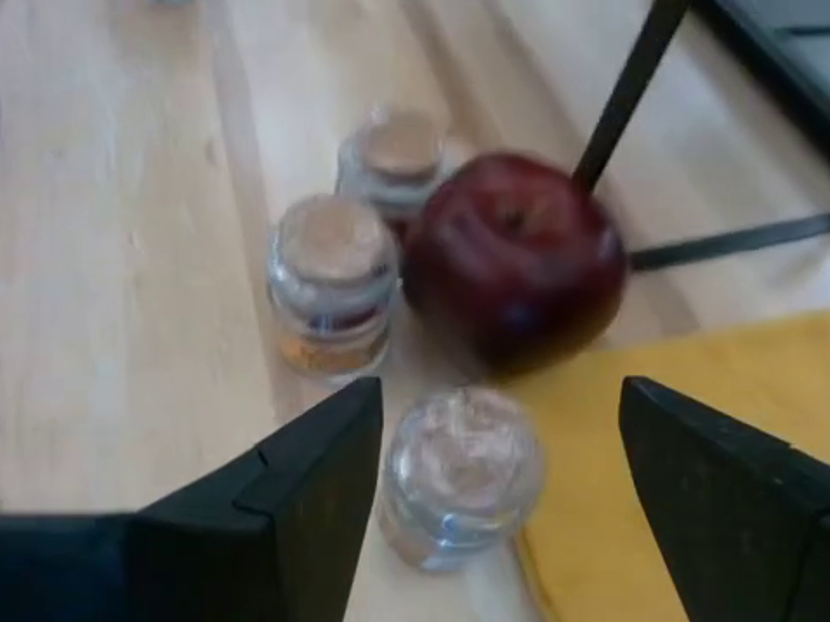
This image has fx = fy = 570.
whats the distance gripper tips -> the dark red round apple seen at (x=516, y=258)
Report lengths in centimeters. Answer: 5.4
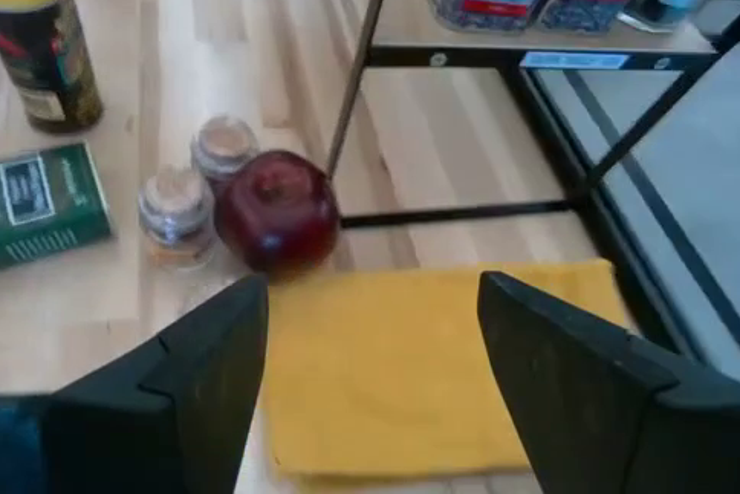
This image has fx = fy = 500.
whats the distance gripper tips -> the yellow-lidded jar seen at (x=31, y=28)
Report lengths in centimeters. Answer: 26.1
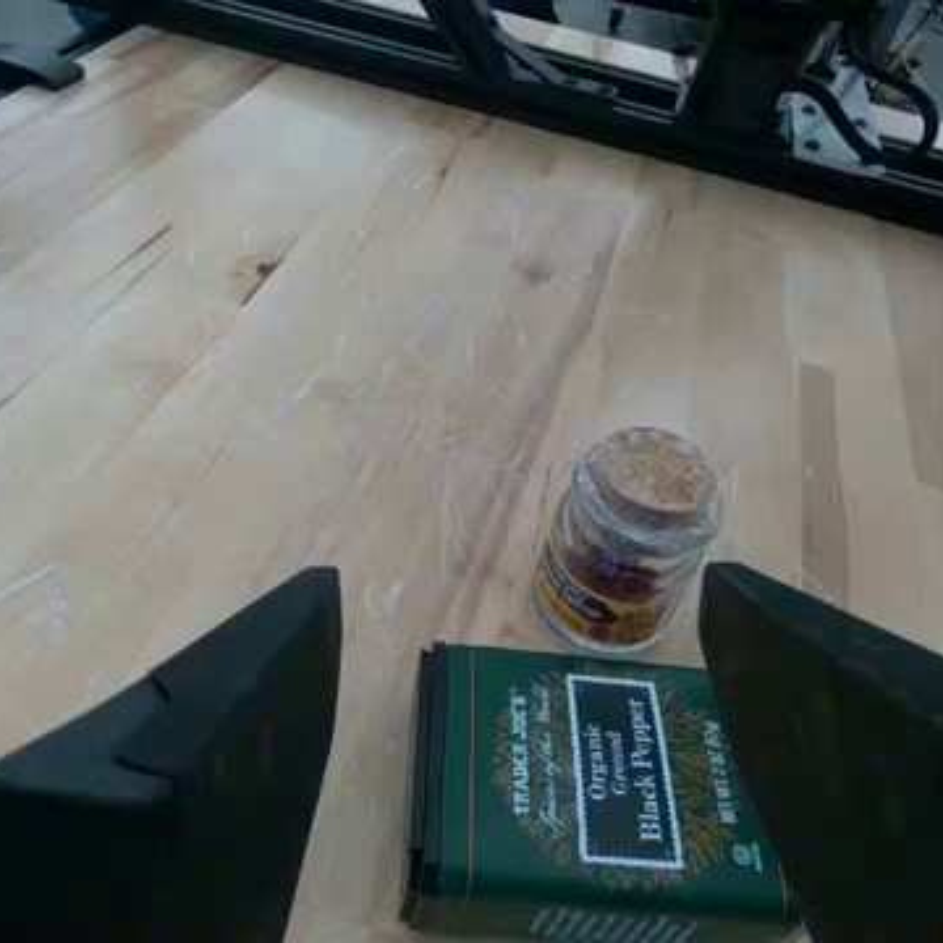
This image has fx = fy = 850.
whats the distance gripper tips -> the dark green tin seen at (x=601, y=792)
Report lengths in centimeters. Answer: 8.7
